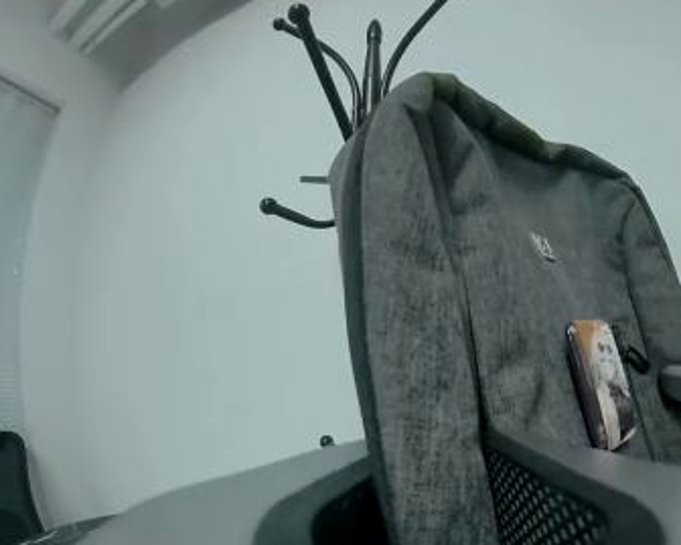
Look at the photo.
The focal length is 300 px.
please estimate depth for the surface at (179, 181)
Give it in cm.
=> roughly 108.2 centimetres
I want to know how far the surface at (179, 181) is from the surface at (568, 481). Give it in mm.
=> roughly 1261 millimetres
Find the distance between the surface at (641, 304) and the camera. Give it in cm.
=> roughly 16.0 centimetres
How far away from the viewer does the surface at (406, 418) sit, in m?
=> roughly 0.084 metres
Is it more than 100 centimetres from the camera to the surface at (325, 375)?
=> nope
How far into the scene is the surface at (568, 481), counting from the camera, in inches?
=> roughly 1.9 inches
